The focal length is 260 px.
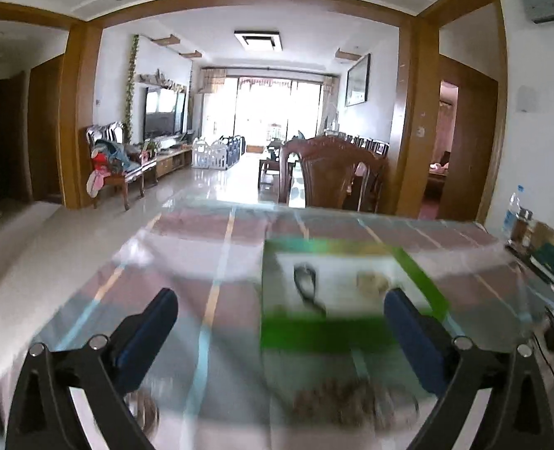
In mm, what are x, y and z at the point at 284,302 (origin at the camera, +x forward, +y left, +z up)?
(396, -12, -125)

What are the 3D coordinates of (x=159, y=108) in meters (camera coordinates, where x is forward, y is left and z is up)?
(4.007, 2.195, 2.142)

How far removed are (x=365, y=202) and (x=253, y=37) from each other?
152.27 inches

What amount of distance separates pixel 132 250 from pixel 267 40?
4.427m

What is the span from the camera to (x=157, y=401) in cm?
20.9

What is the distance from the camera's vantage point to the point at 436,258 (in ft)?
1.871

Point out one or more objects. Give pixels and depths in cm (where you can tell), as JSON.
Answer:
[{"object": "wooden chair", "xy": [334, 173], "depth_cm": 110.1}, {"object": "pale bracelet", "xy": [371, 278]}, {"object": "green-rimmed white box", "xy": [346, 334], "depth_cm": 28.7}, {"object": "striped tablecloth", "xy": [214, 285], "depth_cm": 42.7}]

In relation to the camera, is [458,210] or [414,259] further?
[458,210]

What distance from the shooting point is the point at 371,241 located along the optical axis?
0.650 metres

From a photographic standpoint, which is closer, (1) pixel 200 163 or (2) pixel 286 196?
(2) pixel 286 196

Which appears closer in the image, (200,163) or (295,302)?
(295,302)

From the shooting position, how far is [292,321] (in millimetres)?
273

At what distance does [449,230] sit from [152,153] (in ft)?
12.723

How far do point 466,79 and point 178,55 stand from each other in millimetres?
5104

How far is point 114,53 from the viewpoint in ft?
7.834

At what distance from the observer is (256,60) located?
4908mm

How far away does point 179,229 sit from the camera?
24.00 inches

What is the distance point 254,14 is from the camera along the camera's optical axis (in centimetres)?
251.8
